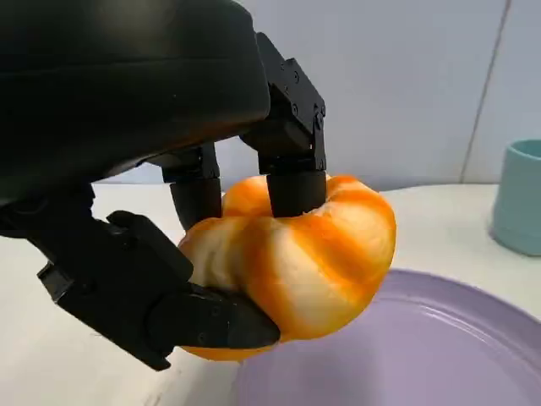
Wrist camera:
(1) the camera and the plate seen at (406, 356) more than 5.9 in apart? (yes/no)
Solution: Yes.
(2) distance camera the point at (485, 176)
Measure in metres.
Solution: 0.471 m.
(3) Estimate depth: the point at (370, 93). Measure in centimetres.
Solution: 41.9 cm.
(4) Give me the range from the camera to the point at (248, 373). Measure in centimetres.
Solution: 19.8 cm.
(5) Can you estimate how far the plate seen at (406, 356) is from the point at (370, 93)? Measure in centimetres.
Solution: 31.6 cm.
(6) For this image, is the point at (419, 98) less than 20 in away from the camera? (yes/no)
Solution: Yes.
